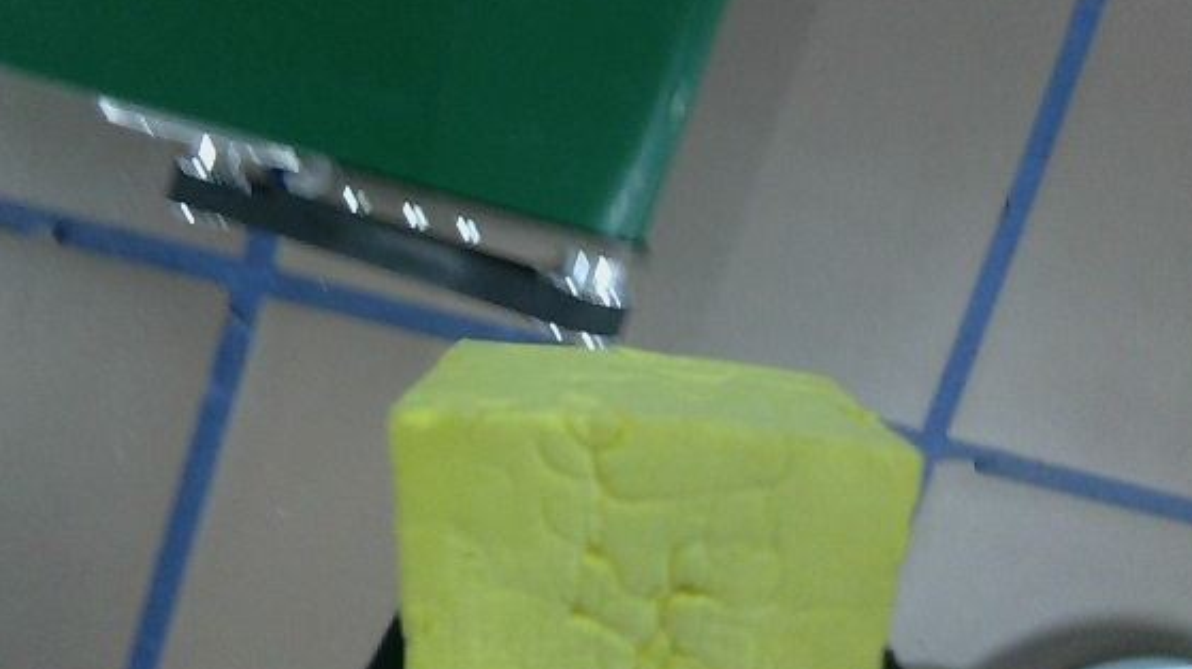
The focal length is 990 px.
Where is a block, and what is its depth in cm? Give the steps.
Position in the image: (651, 544)
Endpoints: (401, 556), (903, 556)
Span in pixels = 903 - 401 = 502 px
Physical span ≈ 5.7 cm
Distance from the camera = focal length · physical span / span in pixels = 990 · 5.7 / 502 = 11.2 cm
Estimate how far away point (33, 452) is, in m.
0.30
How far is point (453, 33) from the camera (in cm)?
23.9
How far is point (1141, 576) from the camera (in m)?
0.38
